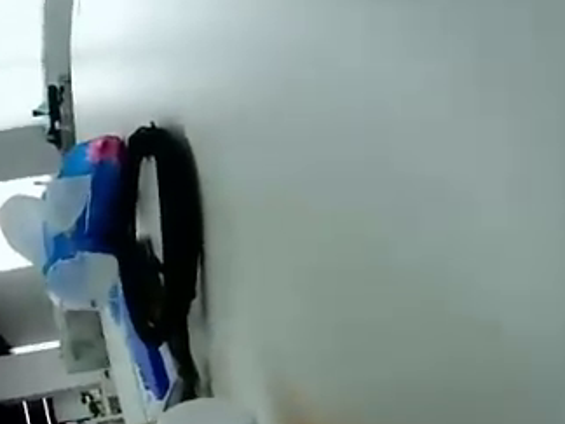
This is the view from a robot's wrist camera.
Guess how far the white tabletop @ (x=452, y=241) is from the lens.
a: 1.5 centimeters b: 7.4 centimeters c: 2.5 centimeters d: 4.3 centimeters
b
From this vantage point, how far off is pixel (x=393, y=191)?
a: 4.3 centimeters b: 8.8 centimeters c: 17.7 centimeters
b
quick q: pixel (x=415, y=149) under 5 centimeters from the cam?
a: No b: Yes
a
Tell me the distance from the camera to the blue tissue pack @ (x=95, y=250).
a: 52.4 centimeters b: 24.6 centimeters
b
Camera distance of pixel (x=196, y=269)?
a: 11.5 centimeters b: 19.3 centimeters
b
